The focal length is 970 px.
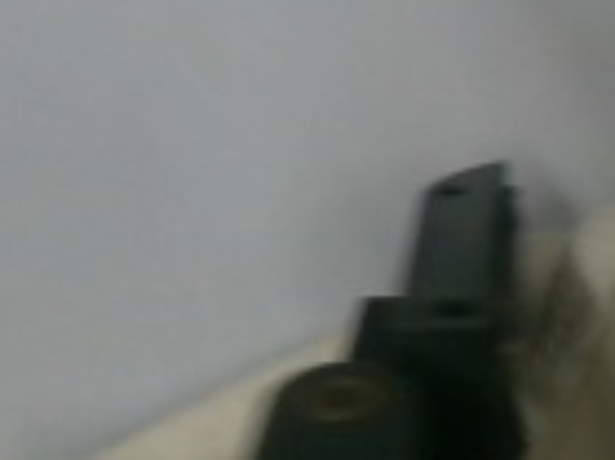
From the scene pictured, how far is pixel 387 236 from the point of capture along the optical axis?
113mm

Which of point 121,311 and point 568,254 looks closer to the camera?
point 568,254

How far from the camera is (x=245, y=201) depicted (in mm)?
118

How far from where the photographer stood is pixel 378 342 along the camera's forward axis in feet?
0.241

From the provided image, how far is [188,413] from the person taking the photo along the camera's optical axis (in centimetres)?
10.8

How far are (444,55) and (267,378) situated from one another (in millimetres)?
44

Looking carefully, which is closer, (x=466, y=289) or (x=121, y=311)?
(x=466, y=289)

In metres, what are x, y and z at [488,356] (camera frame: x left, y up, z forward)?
(-0.013, -0.009, 0.070)

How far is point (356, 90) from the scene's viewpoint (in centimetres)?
11.8

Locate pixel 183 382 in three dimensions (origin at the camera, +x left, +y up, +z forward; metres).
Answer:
(0.013, -0.017, 0.114)

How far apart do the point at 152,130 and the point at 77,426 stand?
0.117 feet

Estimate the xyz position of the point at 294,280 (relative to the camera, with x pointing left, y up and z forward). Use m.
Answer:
(0.001, -0.006, 0.114)

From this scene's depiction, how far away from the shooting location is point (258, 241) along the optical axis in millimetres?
116

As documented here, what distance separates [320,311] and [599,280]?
0.039 metres

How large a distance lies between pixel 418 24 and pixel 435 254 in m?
0.049

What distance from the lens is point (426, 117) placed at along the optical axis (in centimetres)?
11.6

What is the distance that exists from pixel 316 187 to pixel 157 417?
31 millimetres

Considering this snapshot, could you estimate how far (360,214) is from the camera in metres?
0.115

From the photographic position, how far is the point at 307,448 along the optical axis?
2.56 inches

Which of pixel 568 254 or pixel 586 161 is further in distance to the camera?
pixel 586 161
